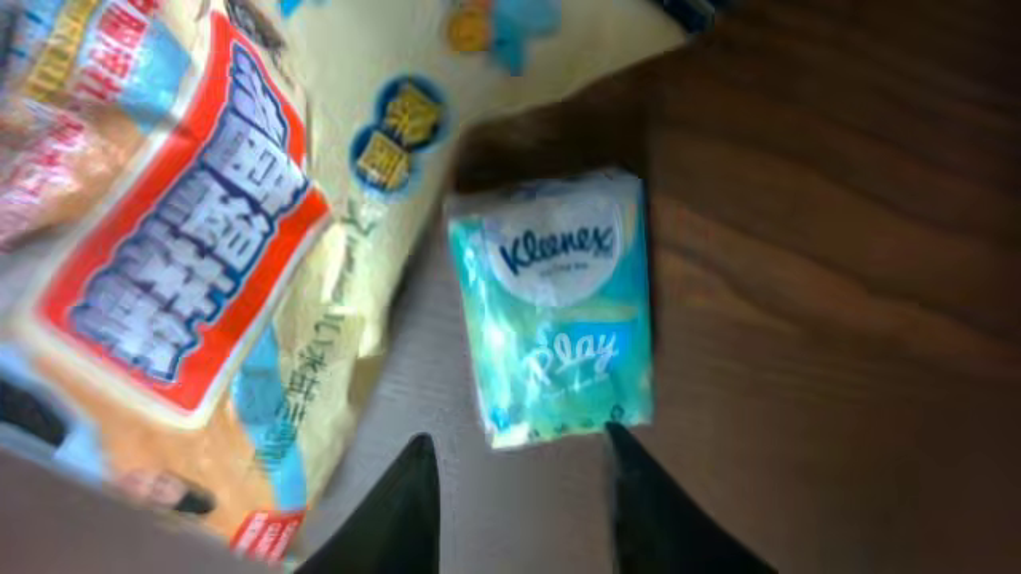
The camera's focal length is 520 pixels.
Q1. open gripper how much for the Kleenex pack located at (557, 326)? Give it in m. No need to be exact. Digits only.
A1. 0.05

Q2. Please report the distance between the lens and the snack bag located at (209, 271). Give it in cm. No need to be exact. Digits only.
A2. 12

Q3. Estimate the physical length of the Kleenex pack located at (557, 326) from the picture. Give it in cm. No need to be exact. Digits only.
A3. 7

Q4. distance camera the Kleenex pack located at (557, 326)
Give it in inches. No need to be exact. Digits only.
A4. 5

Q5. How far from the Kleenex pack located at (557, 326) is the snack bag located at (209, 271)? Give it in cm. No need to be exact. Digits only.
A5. 9

